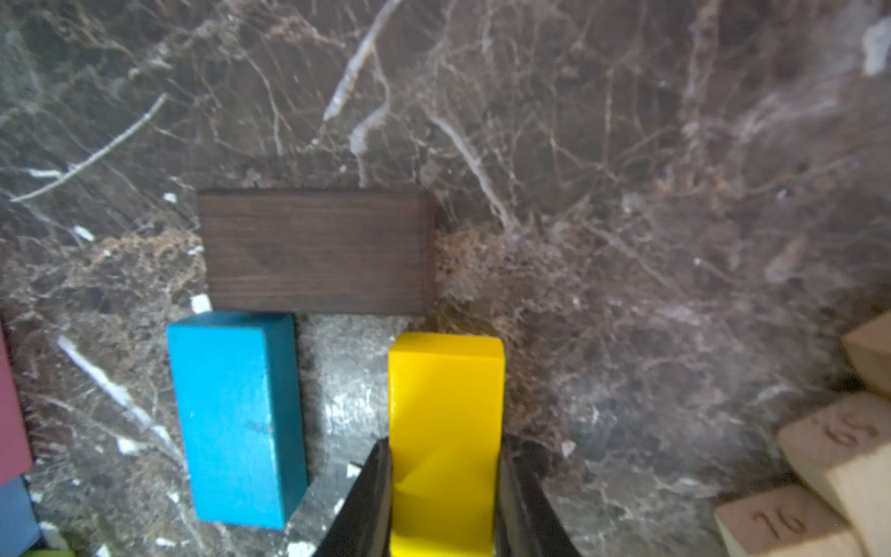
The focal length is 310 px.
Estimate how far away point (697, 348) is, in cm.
8.7
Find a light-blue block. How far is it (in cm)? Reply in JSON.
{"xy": [233, 352], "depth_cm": 8.6}
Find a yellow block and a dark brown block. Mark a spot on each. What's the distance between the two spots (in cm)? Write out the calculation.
Yellow block: at (447, 370), depth ≈ 7.8 cm
Dark brown block: at (301, 250), depth ≈ 7.9 cm
Difference in the image plane ≈ 4.6 cm
Depth difference = 7.9 - 7.8 = 0.1 cm
Distance = √(difference in the image plane² + depth difference²) = √(4.6² + 0.1²) = 4.6 cm
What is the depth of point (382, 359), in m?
0.10
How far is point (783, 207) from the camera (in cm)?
7.9
